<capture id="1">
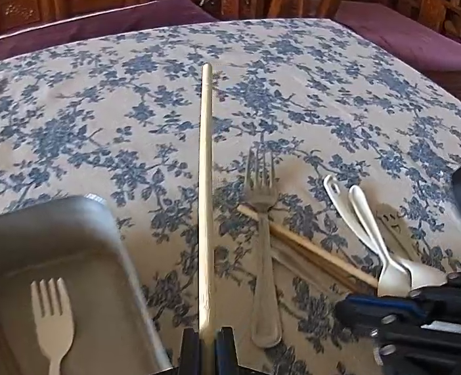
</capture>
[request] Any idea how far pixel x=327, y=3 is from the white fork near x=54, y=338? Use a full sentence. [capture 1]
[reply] In the real scene, pixel x=327, y=3 and the white fork near x=54, y=338 are separated by 0.880 meters, point to point.
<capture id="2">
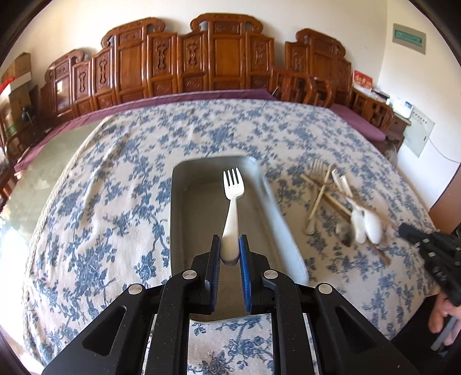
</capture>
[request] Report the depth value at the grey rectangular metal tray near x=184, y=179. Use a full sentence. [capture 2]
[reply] The depth at the grey rectangular metal tray near x=184, y=179 is 0.261 meters.
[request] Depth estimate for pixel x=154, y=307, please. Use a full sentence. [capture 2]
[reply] The image puts pixel x=154, y=307 at a depth of 0.061 meters.
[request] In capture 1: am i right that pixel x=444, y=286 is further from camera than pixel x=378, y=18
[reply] No.
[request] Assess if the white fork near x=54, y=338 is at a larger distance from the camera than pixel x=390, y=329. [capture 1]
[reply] Yes.
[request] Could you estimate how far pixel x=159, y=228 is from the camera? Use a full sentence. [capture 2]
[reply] The z-distance from the camera to pixel x=159, y=228 is 0.232 meters.
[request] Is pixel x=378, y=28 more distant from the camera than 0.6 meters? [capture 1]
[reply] Yes.
